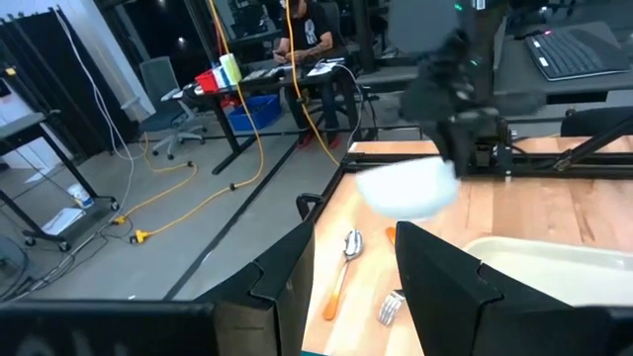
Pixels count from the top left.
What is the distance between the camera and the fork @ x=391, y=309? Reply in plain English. Somewhere near 0.53 meters.
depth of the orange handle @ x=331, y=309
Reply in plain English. The depth is 0.58 meters.
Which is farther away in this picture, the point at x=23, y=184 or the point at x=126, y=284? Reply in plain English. Probably the point at x=23, y=184.
